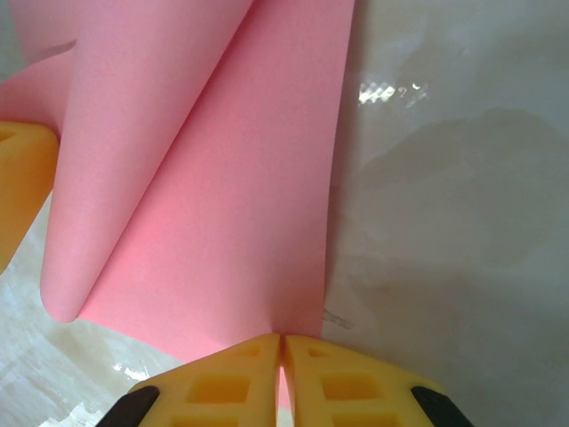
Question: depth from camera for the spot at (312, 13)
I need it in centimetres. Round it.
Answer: 6

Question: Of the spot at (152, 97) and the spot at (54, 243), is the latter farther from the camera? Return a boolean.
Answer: true

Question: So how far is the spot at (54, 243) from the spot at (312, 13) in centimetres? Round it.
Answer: 9

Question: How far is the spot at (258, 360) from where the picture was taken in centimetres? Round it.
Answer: 7

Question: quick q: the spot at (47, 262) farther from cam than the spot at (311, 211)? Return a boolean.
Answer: true

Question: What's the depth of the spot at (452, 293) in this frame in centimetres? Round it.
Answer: 6

